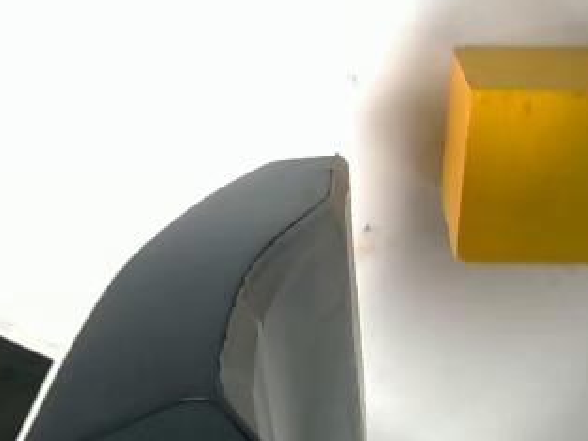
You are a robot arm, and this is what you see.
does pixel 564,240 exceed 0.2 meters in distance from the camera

No.

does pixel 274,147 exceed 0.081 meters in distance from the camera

Yes.

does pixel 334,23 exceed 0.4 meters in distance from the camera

No.

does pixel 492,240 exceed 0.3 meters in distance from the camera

No.

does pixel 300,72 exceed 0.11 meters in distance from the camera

Yes.

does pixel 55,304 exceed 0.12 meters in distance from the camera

Yes.

